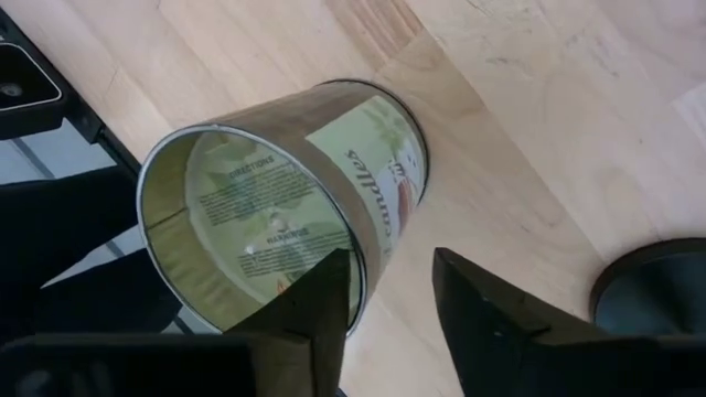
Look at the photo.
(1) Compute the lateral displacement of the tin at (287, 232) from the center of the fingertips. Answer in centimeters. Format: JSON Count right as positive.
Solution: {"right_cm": -3.4}
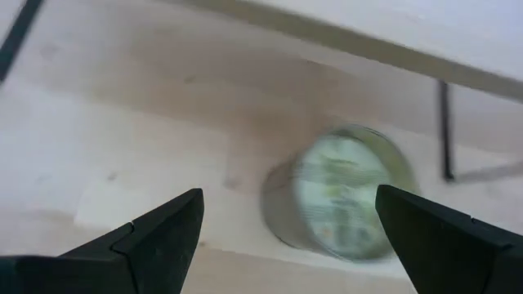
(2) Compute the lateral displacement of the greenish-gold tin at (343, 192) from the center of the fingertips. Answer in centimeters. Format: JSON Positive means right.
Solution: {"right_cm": 3.8}
